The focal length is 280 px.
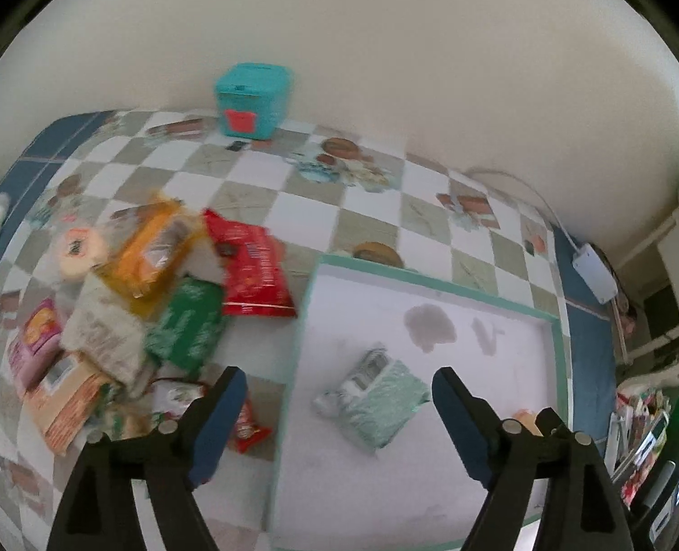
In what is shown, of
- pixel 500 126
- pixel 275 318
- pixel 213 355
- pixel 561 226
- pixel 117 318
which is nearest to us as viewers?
pixel 117 318

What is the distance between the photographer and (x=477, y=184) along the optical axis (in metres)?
0.371

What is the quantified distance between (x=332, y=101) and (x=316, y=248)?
22.9 cm

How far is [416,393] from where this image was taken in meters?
0.183

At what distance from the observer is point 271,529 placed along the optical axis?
132mm

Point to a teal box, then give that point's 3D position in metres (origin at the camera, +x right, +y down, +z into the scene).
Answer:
(251, 104), at (-0.101, -0.200, 0.266)

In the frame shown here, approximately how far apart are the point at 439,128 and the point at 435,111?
29mm

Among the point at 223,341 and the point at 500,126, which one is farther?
the point at 500,126

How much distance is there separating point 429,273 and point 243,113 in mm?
284

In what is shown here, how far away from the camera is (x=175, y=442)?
58 millimetres

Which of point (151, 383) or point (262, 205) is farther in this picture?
point (262, 205)

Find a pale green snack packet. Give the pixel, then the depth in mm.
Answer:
[375,400], 172 mm

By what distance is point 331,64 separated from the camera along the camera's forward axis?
283 mm

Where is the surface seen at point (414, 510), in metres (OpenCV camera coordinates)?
(0.062, 0.188, 0.158)

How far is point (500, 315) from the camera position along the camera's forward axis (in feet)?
0.868

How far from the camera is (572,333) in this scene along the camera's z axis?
11.48 inches

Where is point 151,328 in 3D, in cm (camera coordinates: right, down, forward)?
(-13.8, 3.6, 16.8)

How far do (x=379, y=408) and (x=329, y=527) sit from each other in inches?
4.20

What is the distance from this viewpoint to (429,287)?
24.1 cm
